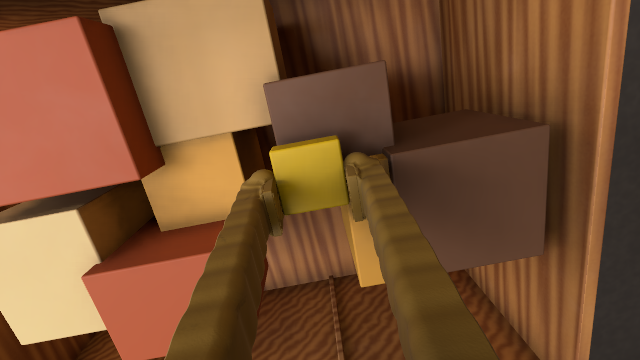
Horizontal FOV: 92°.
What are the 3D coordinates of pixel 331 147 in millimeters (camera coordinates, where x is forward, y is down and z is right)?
(214, -22, 8)

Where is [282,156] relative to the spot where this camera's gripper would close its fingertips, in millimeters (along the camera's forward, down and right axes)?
(-18, -23, -21)

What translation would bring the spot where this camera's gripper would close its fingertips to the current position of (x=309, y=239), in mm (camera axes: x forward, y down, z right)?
(265, 89, -12)

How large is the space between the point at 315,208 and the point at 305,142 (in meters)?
0.05

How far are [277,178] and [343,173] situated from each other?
1.85 inches

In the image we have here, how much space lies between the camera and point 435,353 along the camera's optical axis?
71mm

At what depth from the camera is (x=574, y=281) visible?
258 millimetres

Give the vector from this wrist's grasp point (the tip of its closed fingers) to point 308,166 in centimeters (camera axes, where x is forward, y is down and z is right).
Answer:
(-1.6, -1.6, -0.3)

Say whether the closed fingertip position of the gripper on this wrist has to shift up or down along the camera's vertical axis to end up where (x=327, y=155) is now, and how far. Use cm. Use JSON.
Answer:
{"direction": "up", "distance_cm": 2.4}

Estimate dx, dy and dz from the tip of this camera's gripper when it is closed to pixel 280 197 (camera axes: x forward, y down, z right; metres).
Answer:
(-0.009, 0.006, -0.024)

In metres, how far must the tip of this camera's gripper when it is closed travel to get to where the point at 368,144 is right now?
0.06

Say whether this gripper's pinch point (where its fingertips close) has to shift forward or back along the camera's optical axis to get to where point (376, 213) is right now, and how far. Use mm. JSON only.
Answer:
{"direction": "back", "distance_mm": 88}

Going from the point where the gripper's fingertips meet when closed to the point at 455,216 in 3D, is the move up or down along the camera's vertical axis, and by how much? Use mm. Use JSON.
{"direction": "down", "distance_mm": 22}

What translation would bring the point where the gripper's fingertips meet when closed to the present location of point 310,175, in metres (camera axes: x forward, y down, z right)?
(-0.013, -0.010, -0.002)

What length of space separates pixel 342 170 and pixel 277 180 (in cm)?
4.7

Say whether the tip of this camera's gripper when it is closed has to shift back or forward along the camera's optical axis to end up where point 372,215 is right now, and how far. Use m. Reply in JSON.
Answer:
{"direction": "back", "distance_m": 0.085}

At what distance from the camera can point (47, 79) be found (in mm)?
214

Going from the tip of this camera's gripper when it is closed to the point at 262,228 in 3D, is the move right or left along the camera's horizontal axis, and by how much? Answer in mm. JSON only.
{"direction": "left", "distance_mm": 28}

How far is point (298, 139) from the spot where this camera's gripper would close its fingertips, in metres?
0.04

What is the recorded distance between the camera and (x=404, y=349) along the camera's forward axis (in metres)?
0.10
